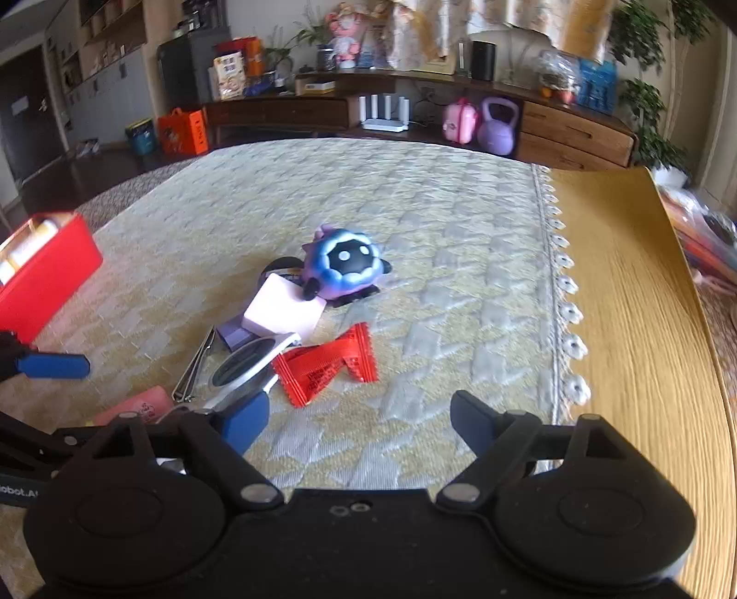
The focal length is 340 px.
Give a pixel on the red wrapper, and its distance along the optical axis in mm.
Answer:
(330, 363), 181 mm

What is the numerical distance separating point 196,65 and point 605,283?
254.2cm

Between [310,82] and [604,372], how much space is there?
76.08 inches

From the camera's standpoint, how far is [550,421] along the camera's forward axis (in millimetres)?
166

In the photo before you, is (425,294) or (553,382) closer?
(553,382)

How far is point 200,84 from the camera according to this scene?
1.773 meters

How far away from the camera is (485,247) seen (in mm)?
282

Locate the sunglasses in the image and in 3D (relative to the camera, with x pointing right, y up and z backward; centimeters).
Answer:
(246, 363), at (-6.1, -2.6, -17.3)

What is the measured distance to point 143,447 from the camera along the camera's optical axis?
6.4 cm

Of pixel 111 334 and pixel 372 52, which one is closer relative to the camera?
pixel 111 334

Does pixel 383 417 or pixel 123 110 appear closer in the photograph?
pixel 383 417

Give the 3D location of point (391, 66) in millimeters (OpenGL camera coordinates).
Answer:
(154, 1284, -1439)

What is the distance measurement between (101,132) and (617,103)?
4561 mm

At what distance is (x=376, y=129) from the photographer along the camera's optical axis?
1582mm

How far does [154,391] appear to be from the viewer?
0.551ft

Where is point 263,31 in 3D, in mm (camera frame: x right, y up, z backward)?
(-660, 1897, -1648)

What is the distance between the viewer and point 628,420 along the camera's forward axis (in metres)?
0.159

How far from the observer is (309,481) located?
151 mm

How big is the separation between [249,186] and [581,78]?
1.611m

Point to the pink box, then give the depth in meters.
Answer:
(283, 308), 0.205 meters

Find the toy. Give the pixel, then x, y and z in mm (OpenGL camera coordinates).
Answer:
(343,267), at (-11, 28, -206)

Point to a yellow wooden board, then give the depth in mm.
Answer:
[631,322], 216 mm
